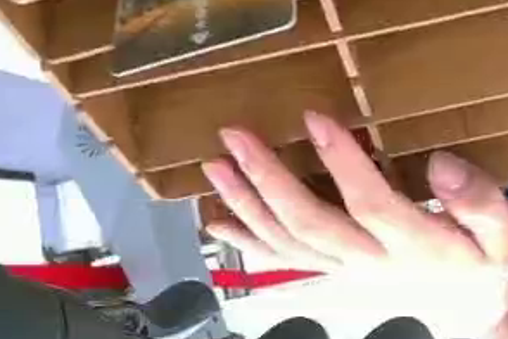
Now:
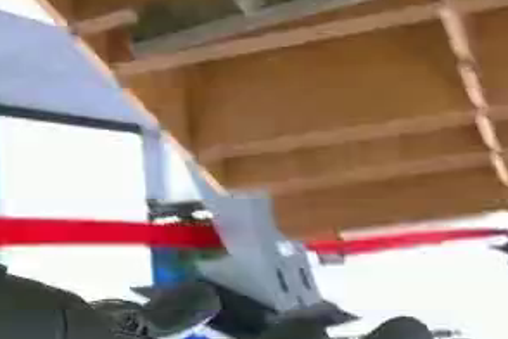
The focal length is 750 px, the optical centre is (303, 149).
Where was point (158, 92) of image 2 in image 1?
[108, 114]
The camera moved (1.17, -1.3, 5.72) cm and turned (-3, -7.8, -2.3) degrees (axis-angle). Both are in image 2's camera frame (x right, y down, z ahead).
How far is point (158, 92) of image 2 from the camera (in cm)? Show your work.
Match in image 1: (108, 114)
Lens distortion: small
Corrected for the turn = (108, 114) rotated by (3, 7.8, 2.3) degrees = (216, 70)
Parallax in x = 216 - 158 = 58 px
Pixels from centre = 216 - 303 = -87 px
Depth = (focal length · move right - pixels from centre · move ahead) / parallax = (750 · 1.17 - (-87) · 5.72) / 58 = (877.5 - (-497.64)) / 58 = 1375.14 / 58 = 23.7 cm
